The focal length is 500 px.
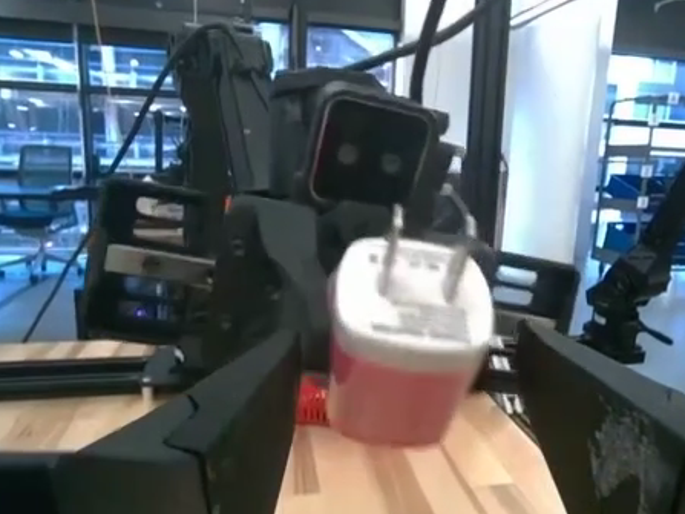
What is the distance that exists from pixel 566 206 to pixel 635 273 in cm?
326.1

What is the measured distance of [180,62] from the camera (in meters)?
0.44

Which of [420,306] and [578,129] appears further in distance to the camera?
[578,129]

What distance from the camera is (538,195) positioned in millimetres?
3818

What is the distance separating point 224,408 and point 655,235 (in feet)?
2.60

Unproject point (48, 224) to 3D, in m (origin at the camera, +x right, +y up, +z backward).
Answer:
(-2.479, 0.271, -4.308)

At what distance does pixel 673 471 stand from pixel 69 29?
4.96 m

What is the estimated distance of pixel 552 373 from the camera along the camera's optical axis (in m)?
0.09

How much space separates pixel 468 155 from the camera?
0.63 m

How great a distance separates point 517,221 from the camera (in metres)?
4.00

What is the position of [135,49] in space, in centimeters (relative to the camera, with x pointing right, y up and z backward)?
(-168.5, 169.2, -413.3)

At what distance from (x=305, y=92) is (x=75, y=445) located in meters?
0.45

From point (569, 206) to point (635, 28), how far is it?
1.78 m

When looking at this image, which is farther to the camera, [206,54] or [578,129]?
[578,129]

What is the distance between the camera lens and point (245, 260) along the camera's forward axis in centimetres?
16.3

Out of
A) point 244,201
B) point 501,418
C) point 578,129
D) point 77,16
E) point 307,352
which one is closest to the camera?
point 307,352

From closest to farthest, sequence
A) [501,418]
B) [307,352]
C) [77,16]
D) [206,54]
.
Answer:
[307,352] < [206,54] < [501,418] < [77,16]

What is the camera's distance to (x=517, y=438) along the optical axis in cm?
51.9

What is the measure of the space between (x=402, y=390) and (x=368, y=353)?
0.033ft

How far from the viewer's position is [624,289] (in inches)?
27.42

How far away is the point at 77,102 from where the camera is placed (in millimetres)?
4208

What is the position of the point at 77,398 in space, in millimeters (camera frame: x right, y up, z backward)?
(-313, -167, -601)

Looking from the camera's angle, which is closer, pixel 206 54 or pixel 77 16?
pixel 206 54
